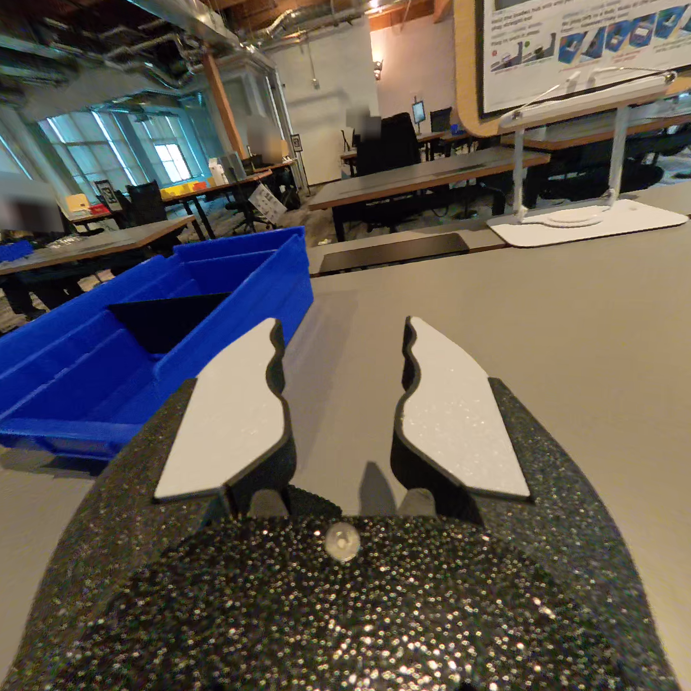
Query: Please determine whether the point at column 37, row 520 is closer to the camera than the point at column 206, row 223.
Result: Yes
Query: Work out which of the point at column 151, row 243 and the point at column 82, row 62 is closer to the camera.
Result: The point at column 151, row 243
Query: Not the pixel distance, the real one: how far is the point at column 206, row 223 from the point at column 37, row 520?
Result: About 4.83 m
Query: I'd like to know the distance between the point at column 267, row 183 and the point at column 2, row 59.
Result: About 3.85 m
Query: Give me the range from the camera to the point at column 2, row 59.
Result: About 4.11 m
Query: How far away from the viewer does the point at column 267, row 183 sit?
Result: About 4.97 m
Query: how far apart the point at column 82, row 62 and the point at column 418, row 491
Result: About 8.11 m
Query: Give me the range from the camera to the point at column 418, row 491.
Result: About 0.06 m
